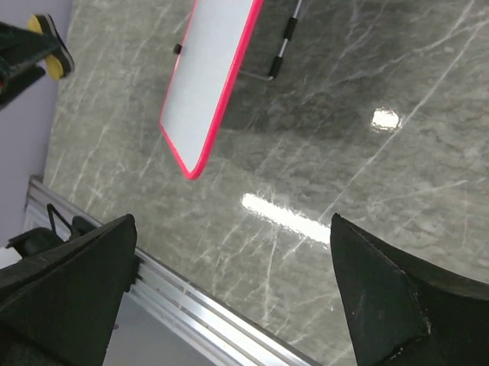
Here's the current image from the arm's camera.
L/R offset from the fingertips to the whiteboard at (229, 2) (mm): left by 8
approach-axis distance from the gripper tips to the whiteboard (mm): 227
